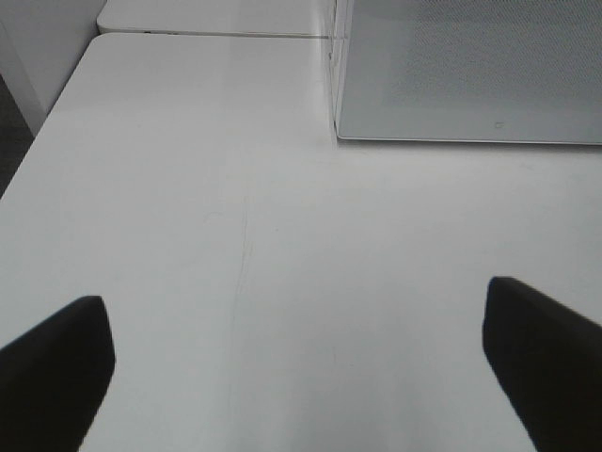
[INFO] distance camera to the spot at pixel (89, 203): 18.7 in
[INFO] the spot at pixel (435, 129)-to-spot at pixel (277, 33) depth gap: 7.7 in
[INFO] d(the spot at pixel (291, 297), the spot at pixel (89, 203)): 9.1 in
[INFO] range to the spot at pixel (204, 428): 13.2 in
